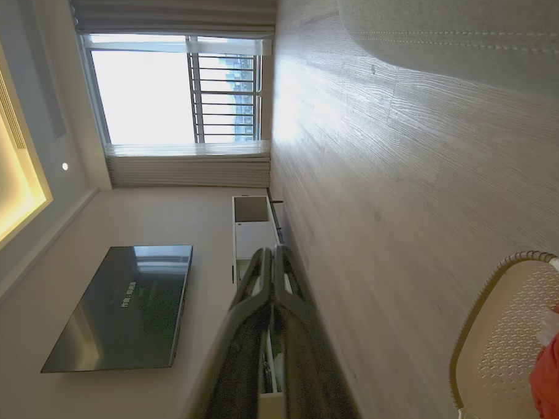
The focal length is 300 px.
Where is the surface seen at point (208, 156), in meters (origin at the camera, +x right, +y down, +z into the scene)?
(-0.789, -0.596, 3.383)

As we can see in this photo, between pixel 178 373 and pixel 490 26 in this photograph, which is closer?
pixel 490 26

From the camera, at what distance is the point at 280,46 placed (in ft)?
8.521

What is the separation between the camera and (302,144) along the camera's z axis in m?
2.031

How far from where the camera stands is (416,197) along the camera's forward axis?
2.689ft

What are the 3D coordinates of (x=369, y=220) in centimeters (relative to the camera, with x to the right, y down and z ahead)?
(32.1, 4.0, 109.9)

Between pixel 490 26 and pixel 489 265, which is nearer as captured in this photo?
pixel 490 26

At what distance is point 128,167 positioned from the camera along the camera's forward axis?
3399 mm

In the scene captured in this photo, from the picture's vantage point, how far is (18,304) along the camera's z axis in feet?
6.695

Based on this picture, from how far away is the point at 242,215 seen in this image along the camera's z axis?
2.472m

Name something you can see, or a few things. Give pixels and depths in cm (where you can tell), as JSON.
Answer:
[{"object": "bright window", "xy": [173, 89]}, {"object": "wall television", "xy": [124, 305], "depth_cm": 197.6}, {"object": "basket", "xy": [498, 347], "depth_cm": 43.9}]

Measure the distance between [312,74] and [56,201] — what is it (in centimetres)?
275.9

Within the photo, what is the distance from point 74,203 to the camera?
3.198 metres

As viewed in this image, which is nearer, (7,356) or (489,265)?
(489,265)

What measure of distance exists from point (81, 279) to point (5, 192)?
1.055 metres

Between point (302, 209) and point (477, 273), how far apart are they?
1.459 meters

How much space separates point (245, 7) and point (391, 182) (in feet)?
8.884

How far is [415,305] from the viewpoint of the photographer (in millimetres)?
845
